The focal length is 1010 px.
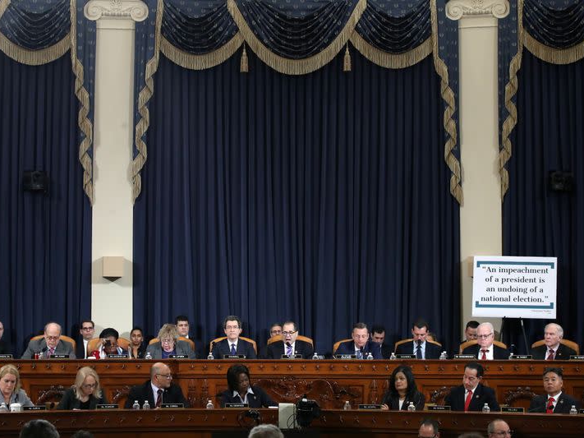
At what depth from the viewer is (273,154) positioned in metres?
12.0

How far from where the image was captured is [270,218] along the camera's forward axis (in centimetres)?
1191

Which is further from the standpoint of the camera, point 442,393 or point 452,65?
point 452,65

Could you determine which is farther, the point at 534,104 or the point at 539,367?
the point at 534,104

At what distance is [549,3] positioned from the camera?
11.8 meters

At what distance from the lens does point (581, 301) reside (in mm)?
11493

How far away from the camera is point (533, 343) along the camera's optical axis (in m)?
11.6

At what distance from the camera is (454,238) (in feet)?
38.7

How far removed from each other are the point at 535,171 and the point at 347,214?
7.30 feet

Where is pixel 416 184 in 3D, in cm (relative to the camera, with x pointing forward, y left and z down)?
(1189, -145, -40)

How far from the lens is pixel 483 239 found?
11.8 metres

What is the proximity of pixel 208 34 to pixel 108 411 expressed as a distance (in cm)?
600

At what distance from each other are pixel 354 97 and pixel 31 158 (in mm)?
3892

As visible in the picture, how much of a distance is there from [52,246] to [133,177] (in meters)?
1.24

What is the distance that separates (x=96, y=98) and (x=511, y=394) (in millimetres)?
6050

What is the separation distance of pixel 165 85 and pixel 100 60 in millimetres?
822

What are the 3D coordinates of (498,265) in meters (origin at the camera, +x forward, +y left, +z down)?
(11.07, -2.25, 0.50)

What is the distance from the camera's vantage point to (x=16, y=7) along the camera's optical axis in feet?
39.1

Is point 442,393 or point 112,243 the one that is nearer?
point 442,393

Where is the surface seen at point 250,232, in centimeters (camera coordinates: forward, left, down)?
(1189, 48, 16)

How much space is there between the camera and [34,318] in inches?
464
